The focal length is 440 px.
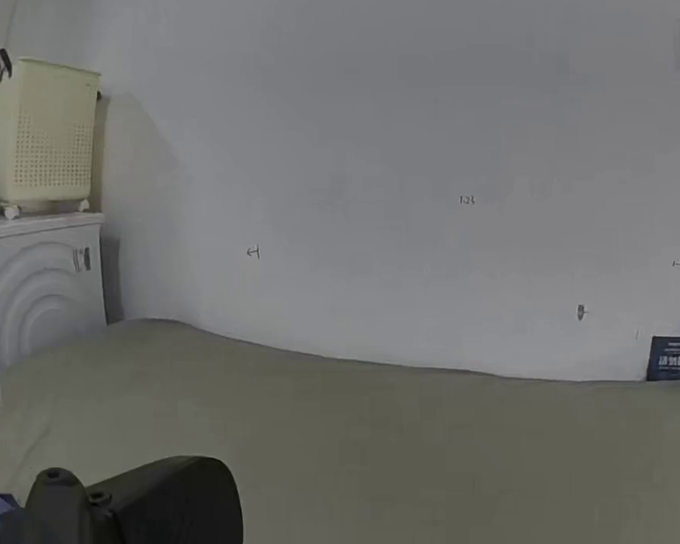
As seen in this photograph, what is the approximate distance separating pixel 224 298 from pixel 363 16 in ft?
3.172

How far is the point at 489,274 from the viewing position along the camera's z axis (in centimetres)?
113.9

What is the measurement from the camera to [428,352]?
123.0 centimetres

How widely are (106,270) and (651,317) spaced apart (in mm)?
1915

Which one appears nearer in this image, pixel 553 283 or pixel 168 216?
pixel 553 283

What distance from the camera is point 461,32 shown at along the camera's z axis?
1.073 metres

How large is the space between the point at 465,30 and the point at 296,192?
67.1cm

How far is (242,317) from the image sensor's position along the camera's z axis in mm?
1441

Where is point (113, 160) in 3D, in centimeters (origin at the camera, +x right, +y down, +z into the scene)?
(-90.3, -39.7, 158.6)

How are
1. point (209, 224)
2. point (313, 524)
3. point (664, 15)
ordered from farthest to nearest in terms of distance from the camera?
point (209, 224) > point (664, 15) > point (313, 524)

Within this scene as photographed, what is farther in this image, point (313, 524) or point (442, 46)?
point (442, 46)

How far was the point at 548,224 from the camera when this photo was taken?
1.062 meters

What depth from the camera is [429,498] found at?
2.085 ft

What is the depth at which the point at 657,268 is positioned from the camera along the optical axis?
965mm

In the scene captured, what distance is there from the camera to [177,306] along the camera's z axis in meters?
1.544

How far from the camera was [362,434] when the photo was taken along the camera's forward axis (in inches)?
33.27

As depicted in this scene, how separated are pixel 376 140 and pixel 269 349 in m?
0.674

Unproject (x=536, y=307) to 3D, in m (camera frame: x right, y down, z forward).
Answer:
(0.524, 0.102, 1.104)

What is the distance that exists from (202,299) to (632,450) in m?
1.328

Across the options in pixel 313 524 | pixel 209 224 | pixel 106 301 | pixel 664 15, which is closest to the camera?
pixel 313 524

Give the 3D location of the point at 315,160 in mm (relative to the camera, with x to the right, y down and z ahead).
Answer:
(-80, -320, 1277)

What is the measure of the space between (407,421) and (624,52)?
3.605 feet

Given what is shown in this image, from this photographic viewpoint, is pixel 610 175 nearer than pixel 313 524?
No
